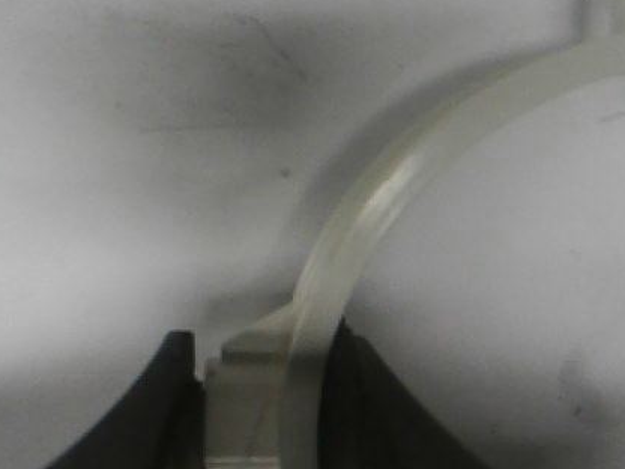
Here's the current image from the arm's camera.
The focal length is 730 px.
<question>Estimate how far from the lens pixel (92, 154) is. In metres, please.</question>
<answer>In camera coordinates, pixel (92, 154) has a depth of 0.132 metres.</answer>
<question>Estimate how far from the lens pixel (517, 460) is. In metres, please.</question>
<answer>In camera coordinates, pixel (517, 460) has a depth of 0.153 metres.</answer>
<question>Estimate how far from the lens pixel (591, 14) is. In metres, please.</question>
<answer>In camera coordinates, pixel (591, 14) has a depth of 0.142 metres.</answer>
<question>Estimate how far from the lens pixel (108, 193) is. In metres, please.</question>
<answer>In camera coordinates, pixel (108, 193) has a depth of 0.133 metres.</answer>
